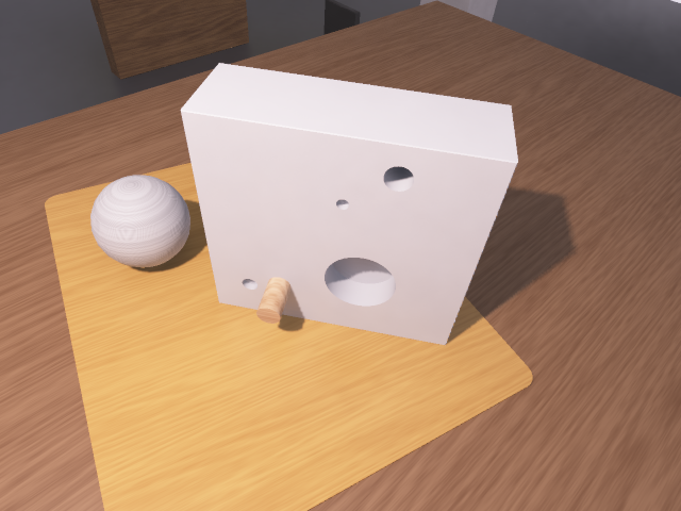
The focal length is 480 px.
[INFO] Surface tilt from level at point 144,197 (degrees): 24
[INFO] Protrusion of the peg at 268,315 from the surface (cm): 2.6
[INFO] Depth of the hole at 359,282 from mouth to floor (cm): 2.0
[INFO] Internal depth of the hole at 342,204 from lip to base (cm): 0.4
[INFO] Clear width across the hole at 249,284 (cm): 1.1
